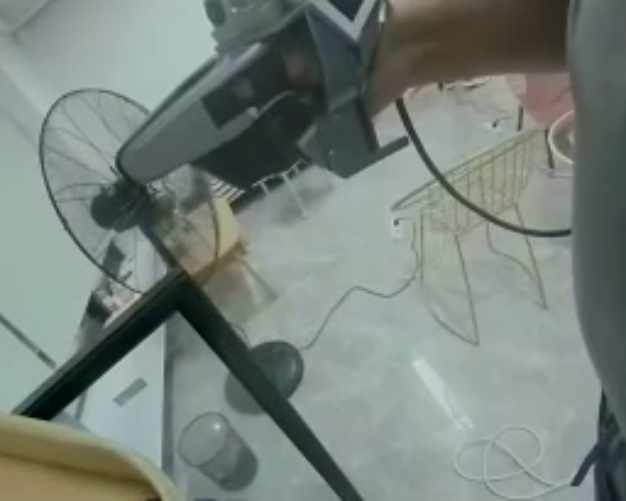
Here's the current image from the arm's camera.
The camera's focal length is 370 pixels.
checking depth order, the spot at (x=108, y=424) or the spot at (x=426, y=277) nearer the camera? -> The spot at (x=108, y=424) is the nearer one.
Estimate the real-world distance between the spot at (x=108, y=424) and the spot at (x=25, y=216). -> I'd say 192 cm.
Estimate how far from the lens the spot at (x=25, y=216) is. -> Roughly 172 cm from the viewpoint.
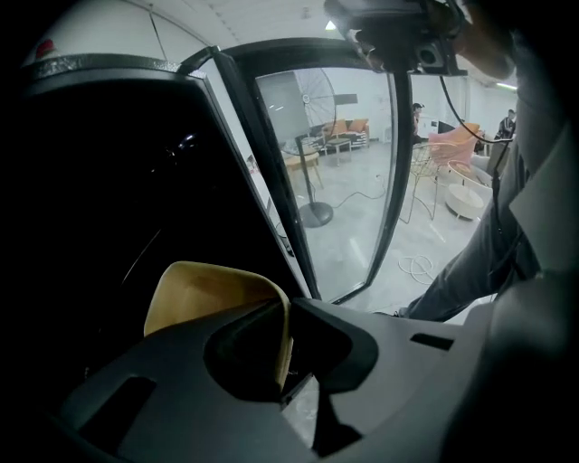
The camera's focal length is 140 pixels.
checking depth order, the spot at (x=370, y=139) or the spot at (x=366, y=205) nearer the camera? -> The spot at (x=370, y=139) is the nearer one.
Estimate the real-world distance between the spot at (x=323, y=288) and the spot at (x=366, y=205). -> I'd say 40 cm.
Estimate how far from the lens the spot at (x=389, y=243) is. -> Roughly 47 cm from the viewpoint.
